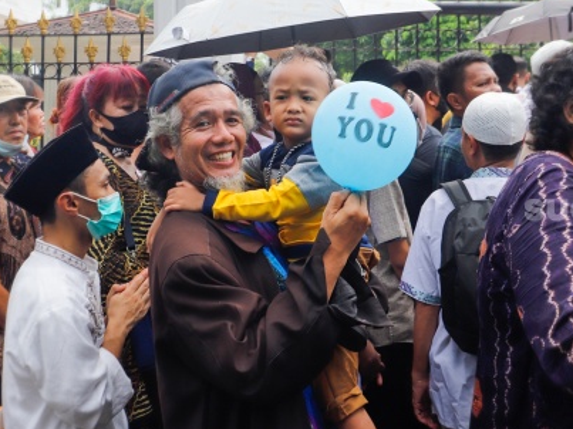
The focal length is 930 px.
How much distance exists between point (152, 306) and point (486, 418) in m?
1.04

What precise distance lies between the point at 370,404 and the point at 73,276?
2.13m

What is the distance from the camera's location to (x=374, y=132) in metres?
2.45

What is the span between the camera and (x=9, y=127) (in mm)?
4943

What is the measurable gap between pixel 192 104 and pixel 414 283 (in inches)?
69.4

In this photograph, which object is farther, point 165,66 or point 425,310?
point 165,66

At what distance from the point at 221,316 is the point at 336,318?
0.31 m

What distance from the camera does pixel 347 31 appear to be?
5.40m

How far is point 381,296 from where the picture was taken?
3222mm

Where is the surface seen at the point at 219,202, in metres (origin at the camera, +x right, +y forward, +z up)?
(-0.19, 2.68, 0.03)

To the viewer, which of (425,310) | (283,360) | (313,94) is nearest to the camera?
(283,360)

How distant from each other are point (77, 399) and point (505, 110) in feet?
7.45

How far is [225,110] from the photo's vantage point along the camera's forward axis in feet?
9.27

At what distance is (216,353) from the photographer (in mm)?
2337

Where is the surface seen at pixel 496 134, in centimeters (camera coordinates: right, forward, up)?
(94, 415, 36)

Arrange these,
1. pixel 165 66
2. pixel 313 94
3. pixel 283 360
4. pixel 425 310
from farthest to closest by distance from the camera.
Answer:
1. pixel 165 66
2. pixel 425 310
3. pixel 313 94
4. pixel 283 360

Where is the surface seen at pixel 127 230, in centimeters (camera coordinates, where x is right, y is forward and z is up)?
(-70, 406, -7)

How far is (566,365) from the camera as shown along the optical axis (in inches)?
83.1

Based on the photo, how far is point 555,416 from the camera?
250 centimetres

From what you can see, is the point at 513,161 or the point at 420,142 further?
the point at 420,142

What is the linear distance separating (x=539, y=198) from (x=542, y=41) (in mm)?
5719

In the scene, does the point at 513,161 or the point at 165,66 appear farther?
the point at 165,66

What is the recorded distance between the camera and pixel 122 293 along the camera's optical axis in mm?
3480
